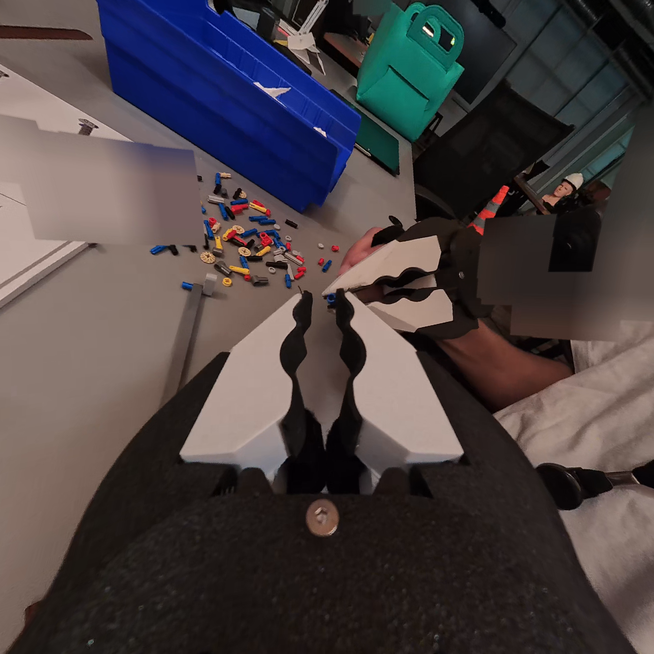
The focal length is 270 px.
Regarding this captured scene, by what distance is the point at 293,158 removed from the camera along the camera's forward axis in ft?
1.10

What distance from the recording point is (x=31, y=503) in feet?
0.42

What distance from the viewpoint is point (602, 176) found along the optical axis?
463.3cm

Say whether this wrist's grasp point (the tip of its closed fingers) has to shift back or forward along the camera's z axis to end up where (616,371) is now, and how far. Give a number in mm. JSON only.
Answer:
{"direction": "forward", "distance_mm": 124}

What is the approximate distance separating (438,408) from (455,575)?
0.04 meters

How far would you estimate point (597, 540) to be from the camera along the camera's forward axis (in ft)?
0.65

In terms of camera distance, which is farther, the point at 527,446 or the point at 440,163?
the point at 440,163

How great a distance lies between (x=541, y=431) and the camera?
0.28 meters

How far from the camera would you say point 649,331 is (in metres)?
0.28

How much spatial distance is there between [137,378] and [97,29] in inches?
21.80

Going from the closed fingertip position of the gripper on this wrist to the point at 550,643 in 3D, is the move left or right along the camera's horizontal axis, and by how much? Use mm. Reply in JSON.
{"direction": "right", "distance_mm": 30}

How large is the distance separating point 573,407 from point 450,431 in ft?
1.02

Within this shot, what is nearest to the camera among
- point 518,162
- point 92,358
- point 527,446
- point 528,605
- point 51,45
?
point 528,605

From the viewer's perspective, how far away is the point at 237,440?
2.64 inches

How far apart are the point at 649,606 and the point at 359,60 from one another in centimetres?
298.5

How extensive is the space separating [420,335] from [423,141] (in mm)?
5743

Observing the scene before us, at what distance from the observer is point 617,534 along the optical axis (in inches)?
7.57

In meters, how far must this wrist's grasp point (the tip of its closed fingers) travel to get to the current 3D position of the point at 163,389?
0.13

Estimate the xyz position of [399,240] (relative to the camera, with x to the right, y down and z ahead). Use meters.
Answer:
(0.048, -0.057, 0.181)

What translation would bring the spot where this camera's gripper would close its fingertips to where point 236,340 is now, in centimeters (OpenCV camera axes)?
(-7.5, 2.6, 7.6)

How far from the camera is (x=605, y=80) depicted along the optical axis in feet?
14.95

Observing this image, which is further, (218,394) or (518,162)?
(518,162)

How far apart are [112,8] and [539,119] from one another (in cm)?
119.4

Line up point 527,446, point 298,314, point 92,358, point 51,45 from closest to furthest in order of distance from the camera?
point 298,314
point 92,358
point 527,446
point 51,45

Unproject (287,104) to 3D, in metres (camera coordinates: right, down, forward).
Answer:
(-0.065, -0.372, 0.459)

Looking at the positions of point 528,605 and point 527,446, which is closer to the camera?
point 528,605

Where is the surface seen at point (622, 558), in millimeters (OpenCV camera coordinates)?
(198, 155, 184)
